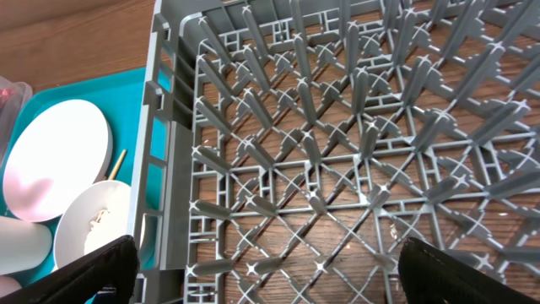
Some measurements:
How far left/right must the TCP travel to sit in line with the white cup at (25, 236), in mm? Number only. Use signs: + is left.
307
Is the gap between the fingertips and the white plate at (59, 160) smaller than 700 mm?
yes
The white cup at (25, 236): still ahead of the fingertips after they advance 270 mm in the direction they face?
no
